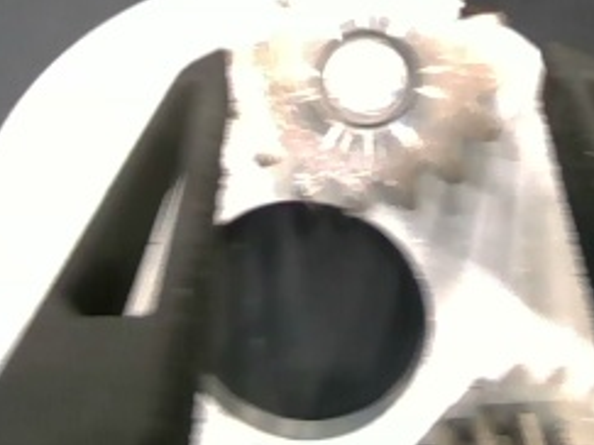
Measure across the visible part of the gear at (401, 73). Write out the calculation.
Actual span ≈ 3.5 cm
Edge pixels: (260, 71), (497, 76)
Span in pixels = √((497 − 260)² + (76 − 71)²) = 237 px
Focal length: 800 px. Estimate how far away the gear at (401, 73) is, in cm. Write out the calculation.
Depth = focal length × actual span ÷ span in pixels = 800 × 3.5 ÷ 237 = 11.8 cm
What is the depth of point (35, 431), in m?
0.067
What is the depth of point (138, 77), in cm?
14.7
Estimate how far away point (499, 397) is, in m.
0.147
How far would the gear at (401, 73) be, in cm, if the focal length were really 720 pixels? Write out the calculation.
Depth = focal length × actual span ÷ span in pixels = 720 × 3.5 ÷ 237 = 10.6 cm
